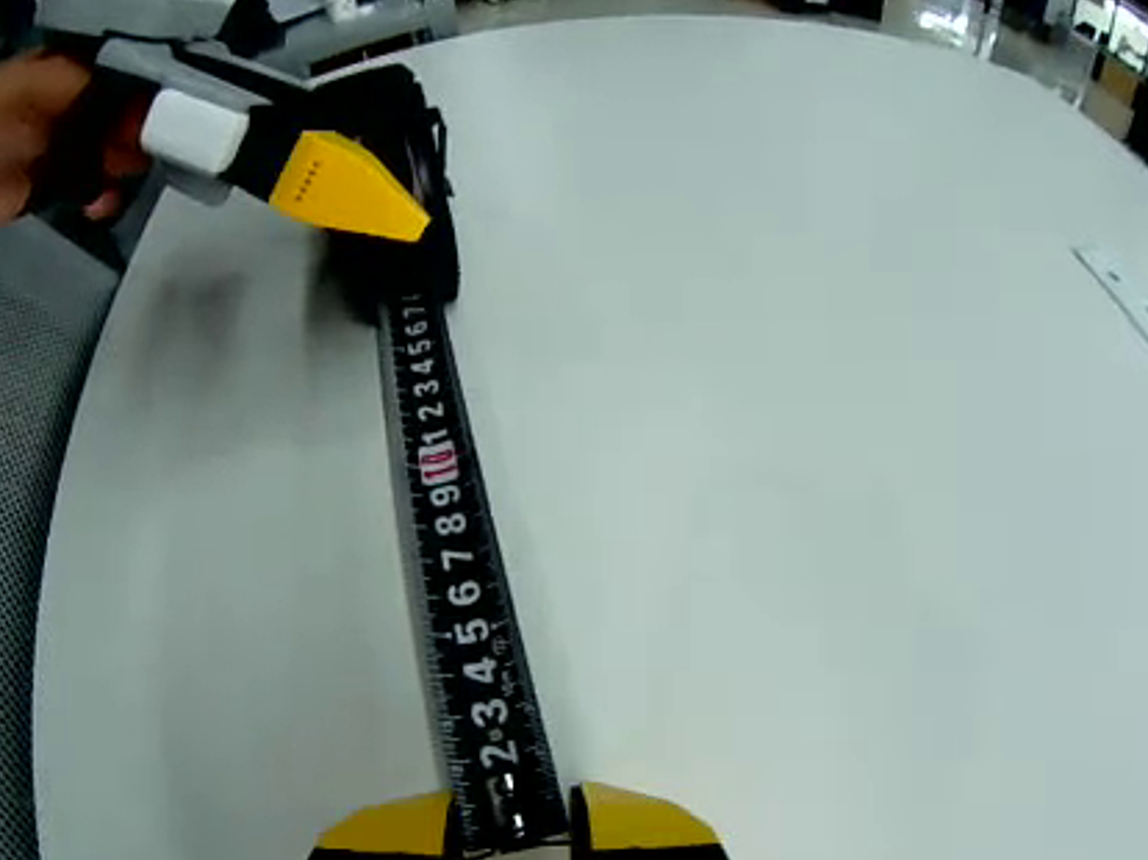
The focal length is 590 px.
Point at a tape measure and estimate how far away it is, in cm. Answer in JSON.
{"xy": [478, 681], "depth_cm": 12.1}
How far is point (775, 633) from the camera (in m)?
0.144
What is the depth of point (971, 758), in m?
0.118
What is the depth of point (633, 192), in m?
0.245
